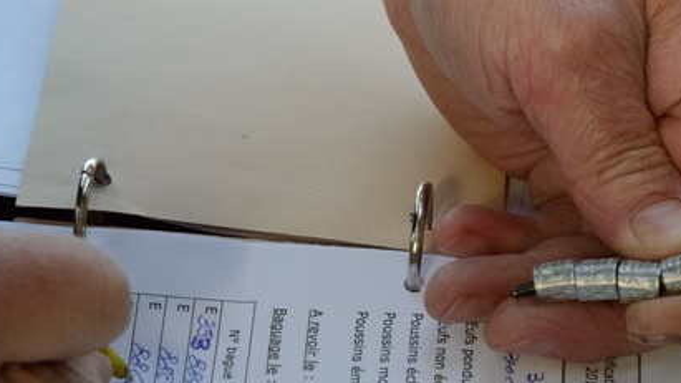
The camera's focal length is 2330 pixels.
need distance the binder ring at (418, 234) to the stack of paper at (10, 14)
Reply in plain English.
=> Best guess: 13.6 cm.
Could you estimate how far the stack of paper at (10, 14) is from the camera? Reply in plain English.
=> Approximately 58.9 cm.
